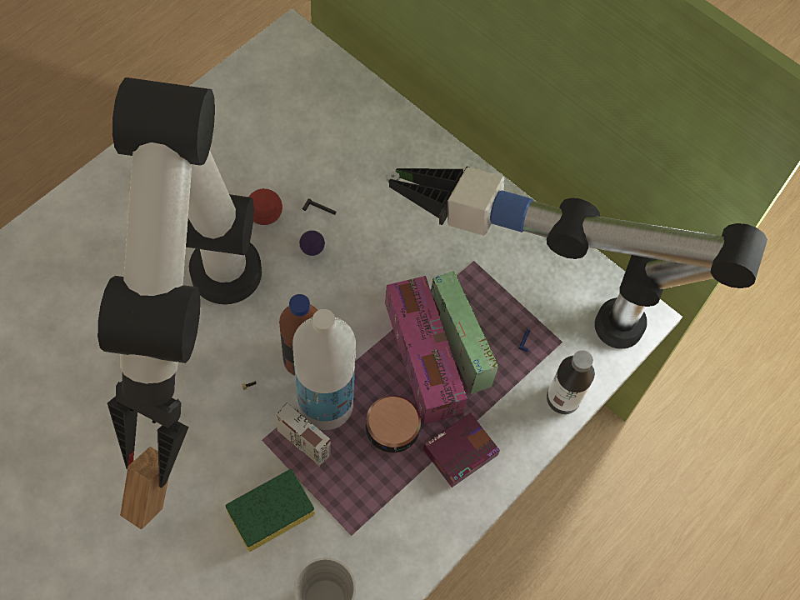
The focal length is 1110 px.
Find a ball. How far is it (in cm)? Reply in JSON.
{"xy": [312, 242], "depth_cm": 184.0}
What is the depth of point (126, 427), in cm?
140.5
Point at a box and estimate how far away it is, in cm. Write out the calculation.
Position in the image: (463, 333)
Edges: (437, 276), (488, 388)
Apparent span = √((488 − 437)² + (388 − 276)²) = 123 px
True span ≈ 19.4 cm
Distance from the camera = focal length × true span / apparent span = 1110 × 19.4 / 123 = 175.1 cm
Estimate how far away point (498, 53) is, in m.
1.841
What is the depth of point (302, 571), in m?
1.560
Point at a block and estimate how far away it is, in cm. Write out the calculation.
Position in the image: (142, 490)
Edges: (125, 484), (165, 491)
Apparent span = √((165 − 125)² + (491 − 484)²) = 41 px
True span ≈ 5.5 cm
Distance from the camera = focal length × true span / apparent span = 1110 × 5.5 / 41 = 148.9 cm
